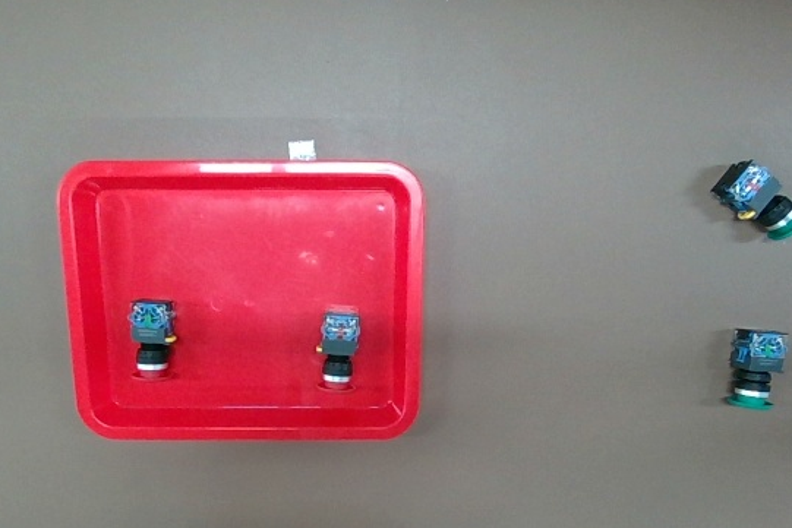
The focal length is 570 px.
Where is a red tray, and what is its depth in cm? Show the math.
Location: (246, 258)
Opposite edges: (66, 299), (422, 299)
Size in pixels = 422 - 66 = 356 px
Actual size: about 33.0 cm
Depth = focal length * actual size / size in pixels = 570 * 33.0 / 356 = 52.8 cm
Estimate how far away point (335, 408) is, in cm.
57.4
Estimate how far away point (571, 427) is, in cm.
58.5
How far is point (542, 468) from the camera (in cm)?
59.3
